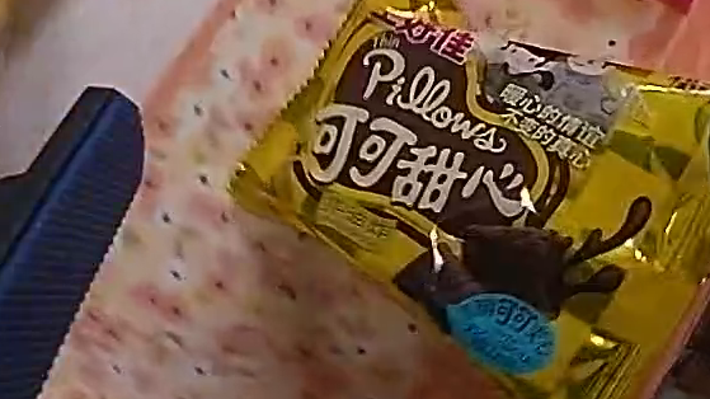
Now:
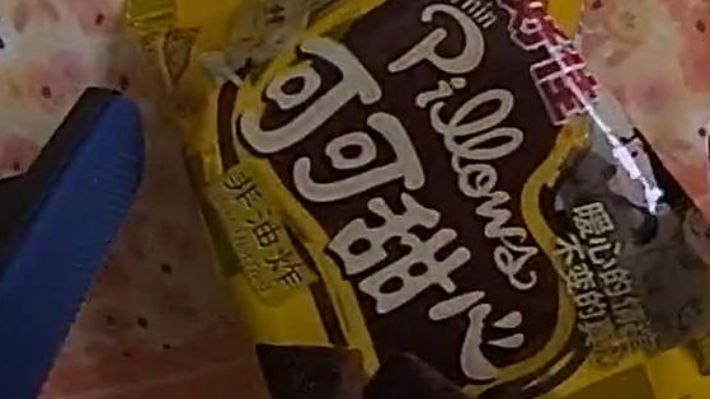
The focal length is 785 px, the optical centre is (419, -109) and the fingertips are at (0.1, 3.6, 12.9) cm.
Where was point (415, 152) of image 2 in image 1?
[402, 126]
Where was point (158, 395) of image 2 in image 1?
out of view
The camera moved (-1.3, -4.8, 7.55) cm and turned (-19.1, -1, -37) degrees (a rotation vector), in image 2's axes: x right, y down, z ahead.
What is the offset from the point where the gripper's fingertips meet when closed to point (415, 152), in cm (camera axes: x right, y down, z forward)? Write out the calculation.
Match in image 1: (402, 126)
Lens distortion: small
Corrected for the turn = (402, 126) rotated by (19.1, 1, 37) degrees = (363, -176)
Shift in y = -176 − 152 = -328 px
Pixels from centre = -176 − (-109) = -67 px
Depth = (focal length × move down − pixels from centre × move ahead) / shift = (785 × (-4.8) − (-67) × 7.55) / (-328) = (-3768 − (-505.85)) / (-328) = -3262.15 / (-328) = 9.9 cm
Right of the camera = (x − centre x) × depth / focal length = (415 − 419) × 9.9 / 785 = -0.1 cm
Down from the camera = (y − centre y) × depth / focal length = (152 − (-109)) × 9.9 / 785 = 3.3 cm
Offset = (right, down, depth) − fingertips = (-0.1, 3.3, 9.9) − (0.1, 3.6, 12.9) = (-0.2, -0.3, -3.0) cm
Is that point where the fingertips would close? maybe
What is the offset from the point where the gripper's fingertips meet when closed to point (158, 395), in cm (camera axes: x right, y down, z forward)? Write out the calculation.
Match in image 1: out of view, so can't triangulate
Depth by eye ≈ 13.6 cm
Right of the camera ≈ -5.6 cm
Down from the camera ≈ 10.8 cm
Offset = (right, down, depth) − fingertips = (-5.6, 10.8, 13.6) − (0.1, 3.6, 12.9) = (-5.7, 7.2, 0.7) cm
Is that point where the fingertips would close? no
